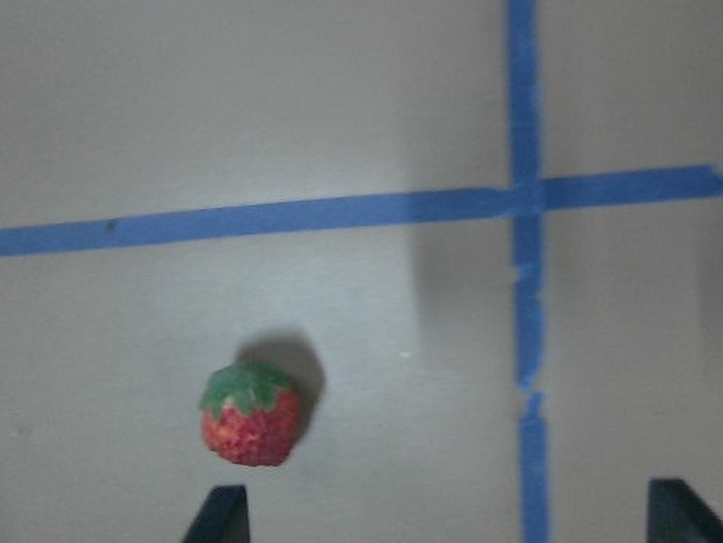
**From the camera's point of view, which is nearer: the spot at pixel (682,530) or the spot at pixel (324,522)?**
spot at pixel (682,530)

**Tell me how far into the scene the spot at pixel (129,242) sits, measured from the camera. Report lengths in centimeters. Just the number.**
22.5

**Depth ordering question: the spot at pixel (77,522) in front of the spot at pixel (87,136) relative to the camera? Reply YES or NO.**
NO.

